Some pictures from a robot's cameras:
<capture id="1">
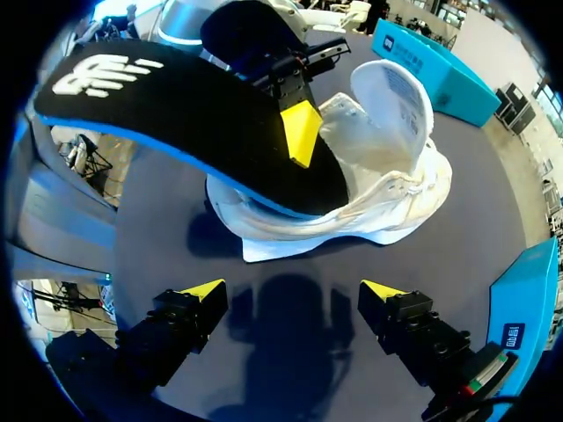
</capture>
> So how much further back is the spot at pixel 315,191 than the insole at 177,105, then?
The additional distance from the camera to the spot at pixel 315,191, beyond the insole at 177,105, is 69 millimetres.
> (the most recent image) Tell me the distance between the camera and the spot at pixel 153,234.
The range from the camera to the spot at pixel 153,234 is 200 millimetres.
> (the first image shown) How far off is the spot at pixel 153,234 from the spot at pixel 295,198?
The actual distance between the spot at pixel 295,198 and the spot at pixel 153,234 is close to 219 millimetres.
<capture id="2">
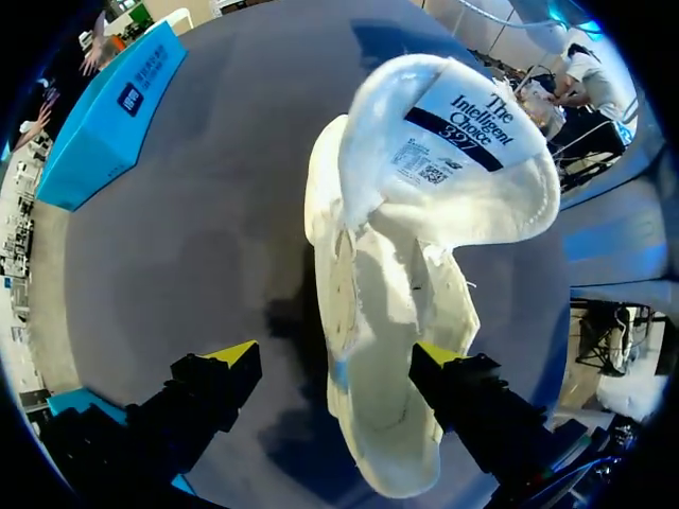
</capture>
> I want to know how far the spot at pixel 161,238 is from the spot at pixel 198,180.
The vector from the spot at pixel 161,238 to the spot at pixel 198,180 has a length of 83 millimetres.
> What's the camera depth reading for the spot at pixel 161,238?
The spot at pixel 161,238 appears at a camera distance of 208 millimetres.
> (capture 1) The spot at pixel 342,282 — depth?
The camera is separated from the spot at pixel 342,282 by 186 millimetres.
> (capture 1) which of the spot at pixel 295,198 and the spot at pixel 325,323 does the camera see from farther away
Comparing the spot at pixel 325,323 and the spot at pixel 295,198, the more distant object is the spot at pixel 325,323.
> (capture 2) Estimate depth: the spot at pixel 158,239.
The camera sees the spot at pixel 158,239 at a depth of 208 millimetres.
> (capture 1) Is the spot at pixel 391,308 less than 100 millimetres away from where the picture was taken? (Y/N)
Y
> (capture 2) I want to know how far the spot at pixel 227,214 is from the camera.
The photo places the spot at pixel 227,214 at a depth of 210 millimetres.
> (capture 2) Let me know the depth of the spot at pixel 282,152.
The spot at pixel 282,152 sits 219 millimetres from the camera.
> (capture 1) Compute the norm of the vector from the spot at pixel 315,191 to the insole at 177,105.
Between the spot at pixel 315,191 and the insole at 177,105, the distance is 96 millimetres.
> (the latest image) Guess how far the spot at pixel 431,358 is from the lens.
The z-distance from the camera to the spot at pixel 431,358 is 80 millimetres.
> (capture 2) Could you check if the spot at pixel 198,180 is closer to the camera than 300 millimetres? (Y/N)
Y
